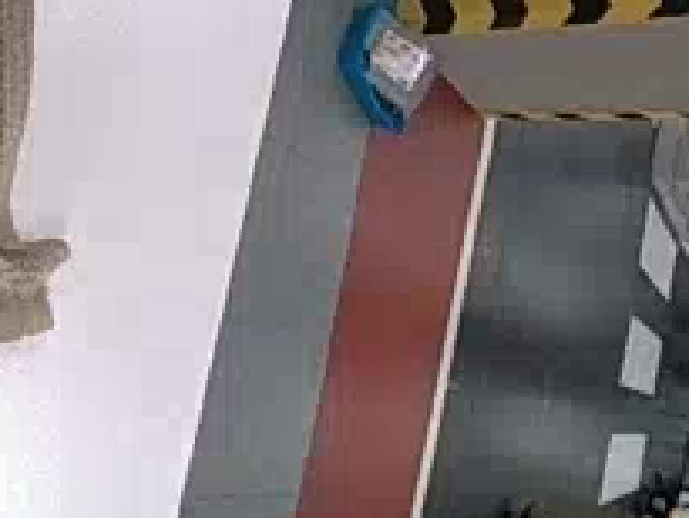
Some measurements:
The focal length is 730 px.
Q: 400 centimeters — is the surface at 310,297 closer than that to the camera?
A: Yes.
